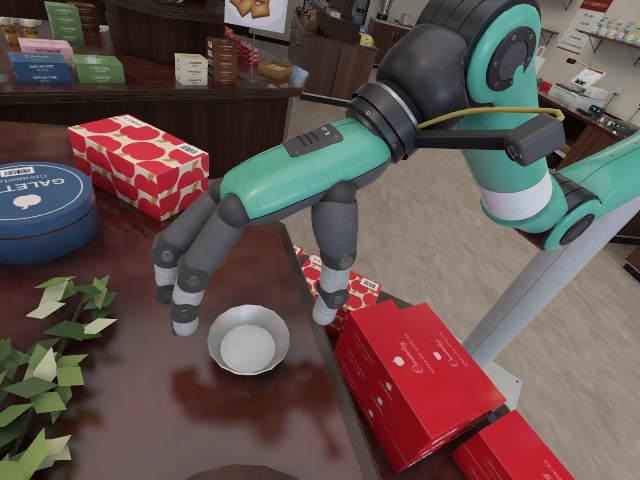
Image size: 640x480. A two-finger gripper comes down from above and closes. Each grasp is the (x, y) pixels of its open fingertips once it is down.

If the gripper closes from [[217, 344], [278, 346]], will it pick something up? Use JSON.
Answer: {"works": false, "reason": "too_narrow"}

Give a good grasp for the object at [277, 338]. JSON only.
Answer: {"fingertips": [[200, 341], [295, 349]]}

